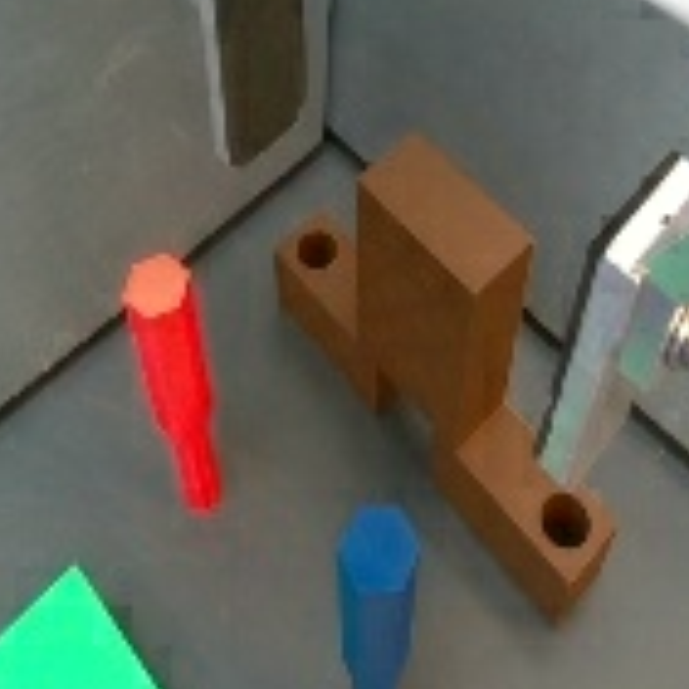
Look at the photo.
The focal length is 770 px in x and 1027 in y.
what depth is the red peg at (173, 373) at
0.269m
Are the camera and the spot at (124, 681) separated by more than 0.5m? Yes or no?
No
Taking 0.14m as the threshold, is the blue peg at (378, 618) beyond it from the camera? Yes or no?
Yes
